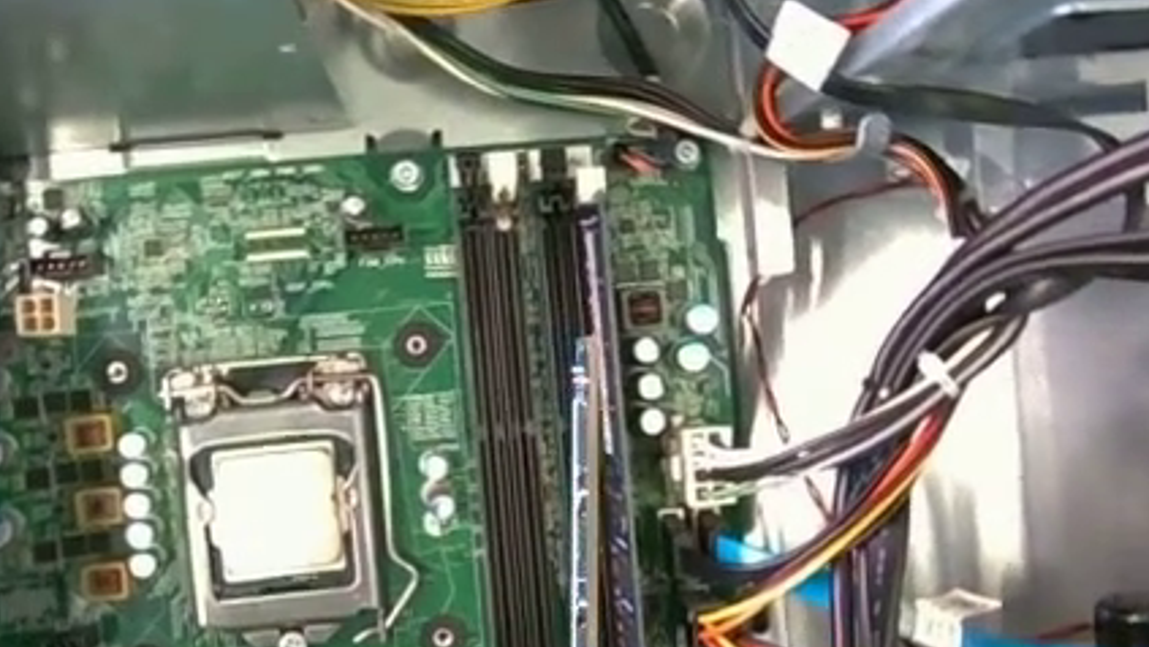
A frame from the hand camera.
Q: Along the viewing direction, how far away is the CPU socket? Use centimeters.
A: ~26.8 cm
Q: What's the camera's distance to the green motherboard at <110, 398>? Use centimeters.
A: ~26.9 cm
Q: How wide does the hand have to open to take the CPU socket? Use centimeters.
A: ~4.9 cm
